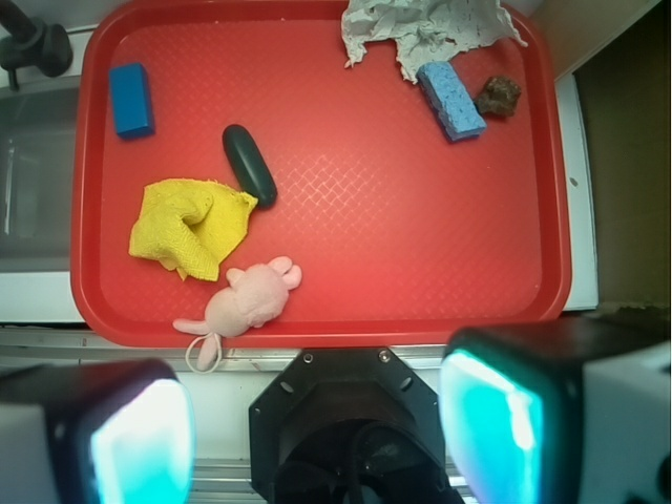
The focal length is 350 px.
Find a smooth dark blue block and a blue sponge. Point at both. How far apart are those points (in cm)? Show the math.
Smooth dark blue block: pixel (131, 100), depth: about 28.7 cm
Blue sponge: pixel (452, 100), depth: about 28.7 cm
Gap in the image plane: about 27.4 cm
Depth gap = 28.7 - 28.7 = 0.0 cm
Total distance = sqrt(gap in the image plane^2 + depth gap^2) = sqrt(27.4^2 + 0.0^2) = 27.4 cm
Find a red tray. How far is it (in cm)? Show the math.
Position in the image: (441, 273)
Edge pixels: (75, 174), (564, 174)
Apparent span = 564 - 75 = 489 px
Real span: about 41.5 cm
Depth = focal length * real span / apparent span = 350 * 41.5 / 489 = 29.7 cm
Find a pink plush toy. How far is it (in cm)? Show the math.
Position in the image: (252, 297)
Edge pixels: (197, 334), (293, 263)
Apparent span = sqrt((293 - 197)^2 + (334 - 263)^2) = 119 px
Real span: about 9.4 cm
Depth = focal length * real span / apparent span = 350 * 9.4 / 119 = 27.6 cm
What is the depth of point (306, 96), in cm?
29.8
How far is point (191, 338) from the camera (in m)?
0.275
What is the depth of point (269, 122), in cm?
29.7
